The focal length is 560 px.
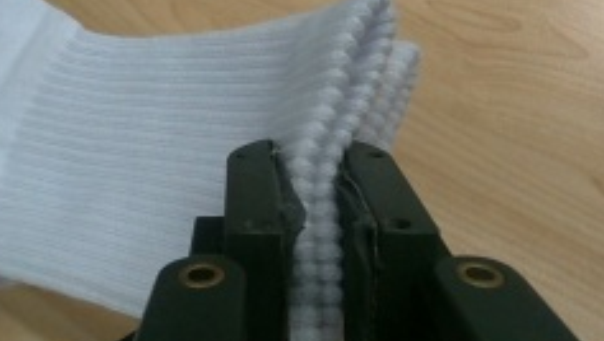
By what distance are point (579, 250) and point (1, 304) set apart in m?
0.18

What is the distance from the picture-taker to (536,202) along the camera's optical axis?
0.599 feet

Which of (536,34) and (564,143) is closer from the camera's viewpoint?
(564,143)

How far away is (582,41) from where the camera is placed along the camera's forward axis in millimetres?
212

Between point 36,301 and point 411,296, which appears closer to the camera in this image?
point 411,296

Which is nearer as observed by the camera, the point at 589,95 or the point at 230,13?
the point at 589,95

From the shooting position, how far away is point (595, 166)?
188 millimetres

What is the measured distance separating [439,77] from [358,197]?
132mm

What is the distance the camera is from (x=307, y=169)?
94 millimetres

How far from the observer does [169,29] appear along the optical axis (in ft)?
0.72

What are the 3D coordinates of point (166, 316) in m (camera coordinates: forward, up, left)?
(0.062, -0.017, 0.015)

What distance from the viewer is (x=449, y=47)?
8.39 inches

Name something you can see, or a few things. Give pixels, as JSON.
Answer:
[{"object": "white knitted cloth sock", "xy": [100, 169]}]

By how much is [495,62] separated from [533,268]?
3.09 inches

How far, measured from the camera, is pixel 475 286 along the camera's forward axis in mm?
70

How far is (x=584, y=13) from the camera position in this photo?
0.22 meters

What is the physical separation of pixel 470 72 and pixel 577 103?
0.122 feet

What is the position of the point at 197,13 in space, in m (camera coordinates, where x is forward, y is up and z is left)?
(0.225, 0.065, 0.044)
